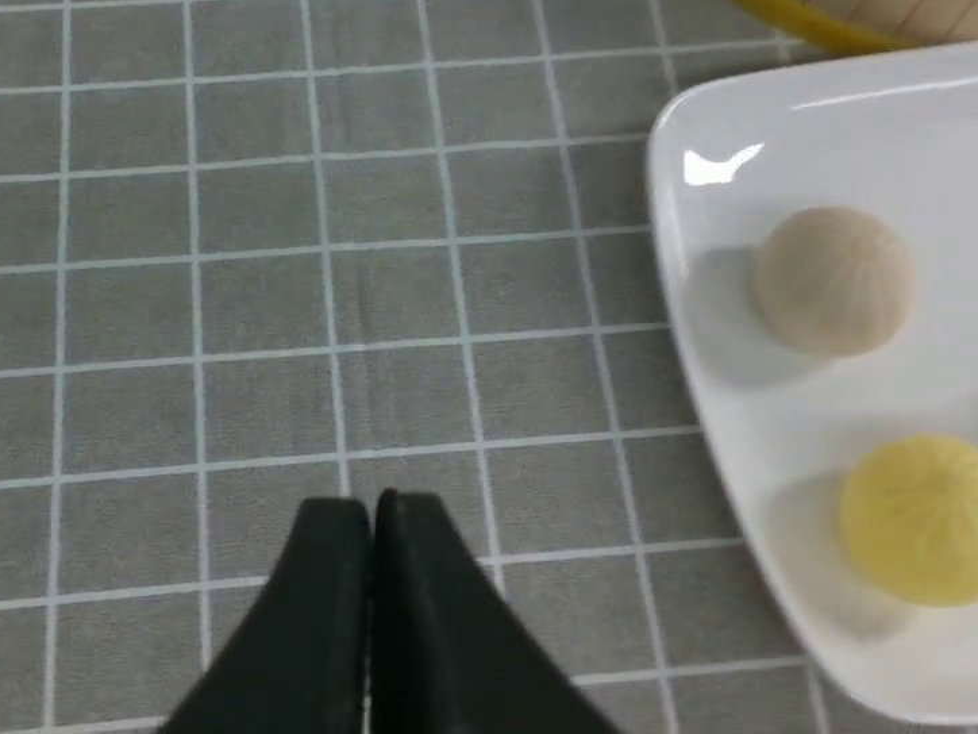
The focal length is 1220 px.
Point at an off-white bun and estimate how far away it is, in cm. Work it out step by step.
Position in the image: (835, 272)
Endpoints: (834, 207), (834, 356)
Size in the image = 356 - 207 = 149 px
True size ≈ 5.2 cm
Depth = focal length * true size / size in the image = 1220 * 5.2 / 149 = 42.6 cm
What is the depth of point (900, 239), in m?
0.428
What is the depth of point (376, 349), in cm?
44.5
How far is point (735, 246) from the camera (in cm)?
45.5
